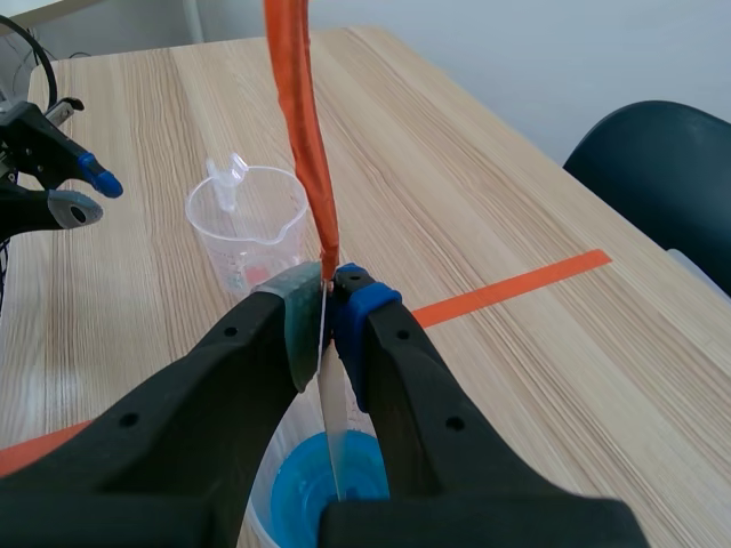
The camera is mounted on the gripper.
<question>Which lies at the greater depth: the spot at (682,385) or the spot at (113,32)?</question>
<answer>spot at (113,32)</answer>
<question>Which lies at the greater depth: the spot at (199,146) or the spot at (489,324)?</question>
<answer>spot at (199,146)</answer>
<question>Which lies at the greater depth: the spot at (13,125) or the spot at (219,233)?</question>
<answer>spot at (219,233)</answer>
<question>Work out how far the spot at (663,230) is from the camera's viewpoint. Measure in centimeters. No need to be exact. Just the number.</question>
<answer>52</answer>
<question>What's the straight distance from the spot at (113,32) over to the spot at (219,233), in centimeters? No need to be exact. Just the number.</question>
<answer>131</answer>
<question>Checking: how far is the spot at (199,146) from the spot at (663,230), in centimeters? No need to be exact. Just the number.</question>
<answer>56</answer>
